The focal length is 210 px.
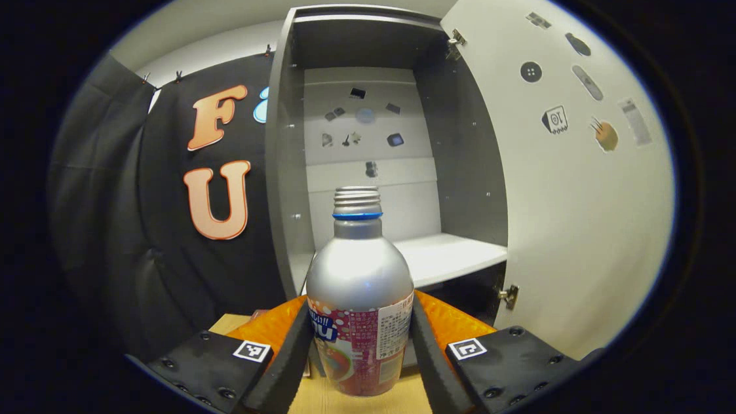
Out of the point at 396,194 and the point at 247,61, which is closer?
the point at 396,194

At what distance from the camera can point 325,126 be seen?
53.8 centimetres

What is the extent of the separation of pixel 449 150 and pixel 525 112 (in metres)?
0.267

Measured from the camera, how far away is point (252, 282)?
667 millimetres

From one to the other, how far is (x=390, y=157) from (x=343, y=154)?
129mm

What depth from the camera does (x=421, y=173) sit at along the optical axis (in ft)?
1.880

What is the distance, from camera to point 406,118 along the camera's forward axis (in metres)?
0.575

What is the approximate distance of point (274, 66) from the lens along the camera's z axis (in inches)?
8.49

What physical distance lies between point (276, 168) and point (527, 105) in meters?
0.373

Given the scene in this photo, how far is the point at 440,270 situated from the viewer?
11.30 inches

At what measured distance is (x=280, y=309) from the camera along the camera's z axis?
11.0 cm

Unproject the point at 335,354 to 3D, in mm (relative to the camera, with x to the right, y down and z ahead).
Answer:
(-19, 102, 97)

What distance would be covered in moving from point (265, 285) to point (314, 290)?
2.411 ft

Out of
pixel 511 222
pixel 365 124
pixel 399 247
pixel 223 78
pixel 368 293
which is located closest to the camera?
pixel 368 293

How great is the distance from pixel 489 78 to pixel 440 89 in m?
0.201

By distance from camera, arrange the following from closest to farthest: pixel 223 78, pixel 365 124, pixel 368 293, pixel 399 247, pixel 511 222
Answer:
pixel 368 293 → pixel 511 222 → pixel 399 247 → pixel 365 124 → pixel 223 78

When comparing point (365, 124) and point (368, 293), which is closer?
point (368, 293)

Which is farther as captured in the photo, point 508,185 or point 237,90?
point 237,90

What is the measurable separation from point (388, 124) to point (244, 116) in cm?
57.4

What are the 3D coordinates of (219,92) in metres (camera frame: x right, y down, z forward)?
(-0.666, -0.581, 0.637)

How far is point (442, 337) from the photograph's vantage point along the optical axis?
0.080m

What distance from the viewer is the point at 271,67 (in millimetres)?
687

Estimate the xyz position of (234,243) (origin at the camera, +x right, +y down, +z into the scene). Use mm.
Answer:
(-482, 155, 653)
